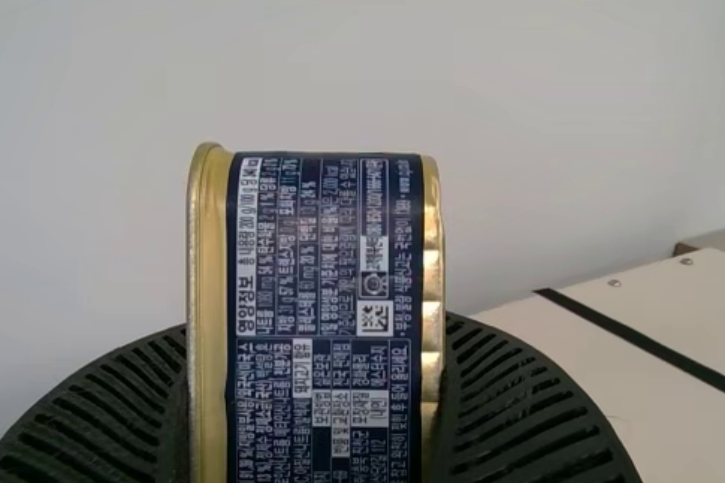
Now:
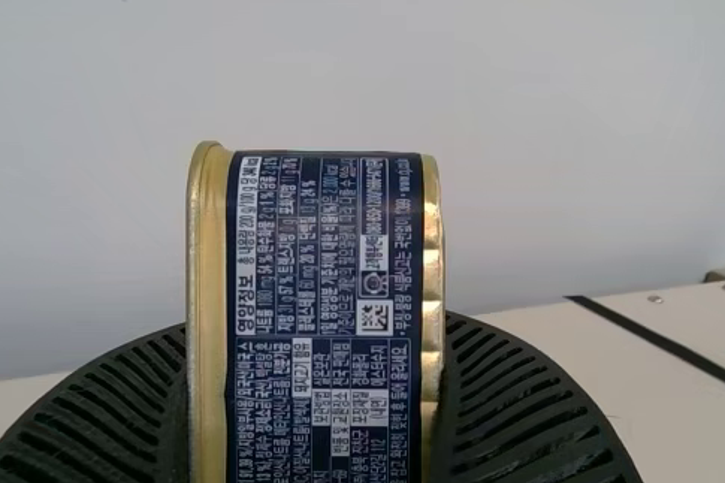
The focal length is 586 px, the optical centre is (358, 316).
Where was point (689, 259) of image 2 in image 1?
[653, 237]
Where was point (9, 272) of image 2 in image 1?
[88, 339]
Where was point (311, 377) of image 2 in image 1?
moved
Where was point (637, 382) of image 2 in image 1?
[586, 364]
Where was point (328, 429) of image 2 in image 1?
moved
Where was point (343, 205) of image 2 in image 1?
moved
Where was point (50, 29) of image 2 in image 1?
[97, 161]
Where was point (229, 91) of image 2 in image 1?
hidden
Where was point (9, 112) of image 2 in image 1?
[75, 225]
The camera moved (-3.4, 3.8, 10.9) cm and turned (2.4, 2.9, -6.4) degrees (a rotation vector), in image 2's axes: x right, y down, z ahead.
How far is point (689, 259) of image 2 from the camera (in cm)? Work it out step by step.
In image 1: (653, 237)
Lens distortion: small
Without the rotation = (653, 237) rotated by (-2.4, -2.9, 6.4) degrees = (621, 294)
Shift in x = 621 - 689 = -68 px
Pixels from centre = 621 - 358 = 263 px
Depth = (focal length × move right - pixels from centre × move ahead) / shift = (586 × (-3.4) - 263 × 10.9) / (-68) = (-1992.4 - 2866.7) / (-68) = -4859.1 / (-68) = 71.5 cm
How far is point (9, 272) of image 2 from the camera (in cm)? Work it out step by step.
In image 1: (88, 339)
Lens distortion: small
Without the rotation = (88, 339) rotated by (-2.4, -2.9, 6.4) degrees = (48, 332)
Shift in y = 332 - 272 = 60 px
Pixels from centre = 332 - 316 = 16 px
Depth = (focal length × move down - pixels from centre × move ahead) / shift = (586 × 3.8 - 16 × 10.9) / 60 = (2226.8 - 174.4) / 60 = 2052.4 / 60 = 34.2 cm
